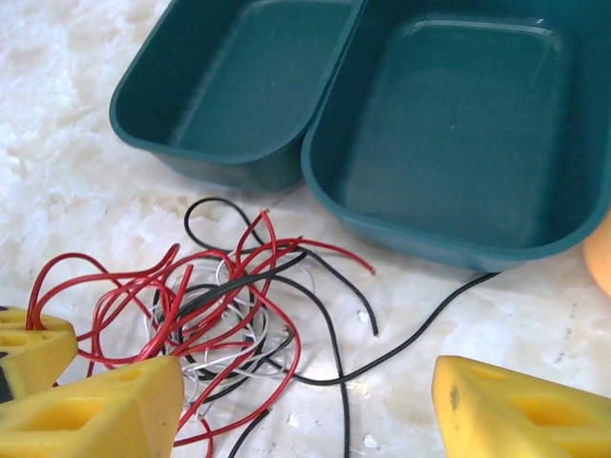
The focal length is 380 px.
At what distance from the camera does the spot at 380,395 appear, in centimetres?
22.6 cm.

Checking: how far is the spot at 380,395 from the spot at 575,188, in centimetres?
16.5 cm.

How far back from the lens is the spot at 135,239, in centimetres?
30.6 cm.

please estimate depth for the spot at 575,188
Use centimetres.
21.2 cm.

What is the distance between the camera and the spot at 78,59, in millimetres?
416 mm.

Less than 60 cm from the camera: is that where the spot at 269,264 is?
Yes.

